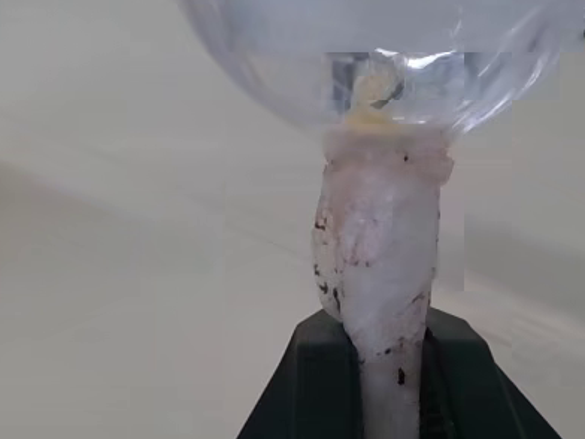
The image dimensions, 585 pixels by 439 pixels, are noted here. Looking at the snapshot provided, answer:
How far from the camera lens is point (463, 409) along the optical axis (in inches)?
2.55

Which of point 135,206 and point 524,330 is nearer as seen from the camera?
point 524,330

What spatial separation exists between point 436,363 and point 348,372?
0.038ft

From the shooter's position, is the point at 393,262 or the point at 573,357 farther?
the point at 573,357

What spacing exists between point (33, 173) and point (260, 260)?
147 mm

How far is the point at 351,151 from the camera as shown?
7.7 cm

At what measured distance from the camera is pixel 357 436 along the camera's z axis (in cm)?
6.2

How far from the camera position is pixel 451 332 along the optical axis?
78 mm

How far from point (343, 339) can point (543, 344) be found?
13.8 cm

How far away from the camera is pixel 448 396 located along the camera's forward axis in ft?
0.220

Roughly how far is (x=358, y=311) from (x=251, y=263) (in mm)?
160

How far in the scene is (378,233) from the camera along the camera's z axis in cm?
7.4

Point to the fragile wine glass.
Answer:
(390, 14)

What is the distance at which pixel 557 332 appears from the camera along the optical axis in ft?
0.628

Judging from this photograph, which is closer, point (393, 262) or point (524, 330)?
point (393, 262)

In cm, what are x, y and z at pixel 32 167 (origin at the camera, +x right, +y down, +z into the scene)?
(-13.6, -2.6, 31.3)

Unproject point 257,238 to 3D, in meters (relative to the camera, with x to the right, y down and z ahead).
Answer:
(-0.014, 0.008, 0.246)

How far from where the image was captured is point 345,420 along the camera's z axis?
64 mm
